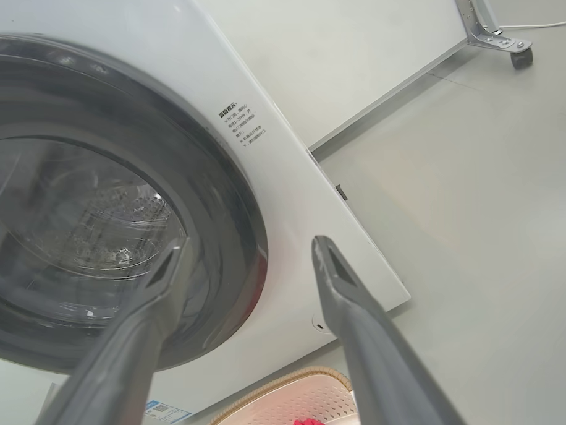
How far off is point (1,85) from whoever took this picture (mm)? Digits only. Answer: 258
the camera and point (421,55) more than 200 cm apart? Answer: No.
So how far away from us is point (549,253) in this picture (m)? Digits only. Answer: 0.503
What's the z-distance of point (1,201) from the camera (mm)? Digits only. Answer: 351
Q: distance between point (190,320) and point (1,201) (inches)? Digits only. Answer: 11.3
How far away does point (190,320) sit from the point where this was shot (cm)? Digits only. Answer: 43.6
